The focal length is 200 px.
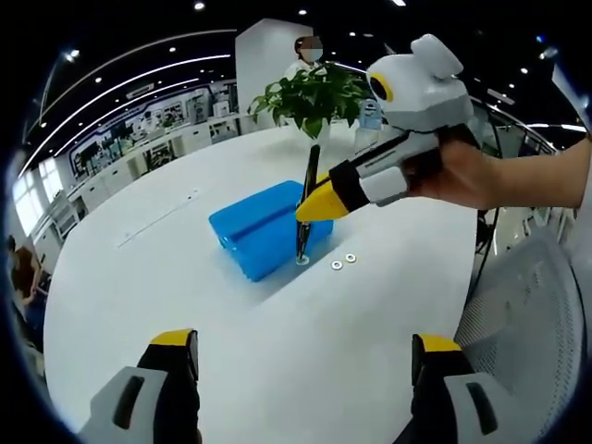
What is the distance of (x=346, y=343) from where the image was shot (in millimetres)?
187

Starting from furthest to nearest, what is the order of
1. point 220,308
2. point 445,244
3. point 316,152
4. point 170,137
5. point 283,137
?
point 170,137, point 283,137, point 445,244, point 220,308, point 316,152

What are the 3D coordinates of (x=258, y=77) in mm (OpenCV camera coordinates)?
(-643, -2162, 1920)

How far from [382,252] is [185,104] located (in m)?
5.750

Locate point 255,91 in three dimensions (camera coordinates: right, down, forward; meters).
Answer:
(-0.692, -2.008, 2.064)

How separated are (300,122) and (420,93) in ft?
1.767

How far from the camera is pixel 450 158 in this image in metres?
0.106

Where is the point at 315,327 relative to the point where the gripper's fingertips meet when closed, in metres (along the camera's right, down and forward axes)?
(0.008, 0.044, 0.088)

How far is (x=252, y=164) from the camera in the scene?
57.4 centimetres

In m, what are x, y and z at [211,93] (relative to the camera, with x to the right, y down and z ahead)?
(-2.492, -3.770, 3.646)

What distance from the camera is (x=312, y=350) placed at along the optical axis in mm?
183

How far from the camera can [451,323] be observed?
0.186 m

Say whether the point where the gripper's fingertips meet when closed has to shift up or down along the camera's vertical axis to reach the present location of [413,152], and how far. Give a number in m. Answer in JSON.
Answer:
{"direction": "up", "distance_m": 0.117}

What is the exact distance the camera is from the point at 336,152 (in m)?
0.638

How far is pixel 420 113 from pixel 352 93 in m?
0.573

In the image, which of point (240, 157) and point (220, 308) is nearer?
point (220, 308)

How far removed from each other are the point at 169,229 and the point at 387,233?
43.0 cm

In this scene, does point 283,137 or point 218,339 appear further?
point 283,137

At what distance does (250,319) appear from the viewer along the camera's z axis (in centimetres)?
21.0

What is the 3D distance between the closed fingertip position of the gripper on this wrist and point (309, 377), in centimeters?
9.5

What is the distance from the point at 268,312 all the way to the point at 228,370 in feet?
0.285

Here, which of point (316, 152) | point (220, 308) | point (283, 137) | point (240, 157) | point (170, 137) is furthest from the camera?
point (170, 137)

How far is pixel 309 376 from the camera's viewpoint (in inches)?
6.35

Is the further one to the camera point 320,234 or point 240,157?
point 240,157

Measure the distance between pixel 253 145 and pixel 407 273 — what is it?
75.2 centimetres

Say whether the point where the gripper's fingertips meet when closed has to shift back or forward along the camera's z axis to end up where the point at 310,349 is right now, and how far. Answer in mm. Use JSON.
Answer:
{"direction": "forward", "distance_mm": 68}

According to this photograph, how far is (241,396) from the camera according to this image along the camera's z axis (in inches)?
5.54
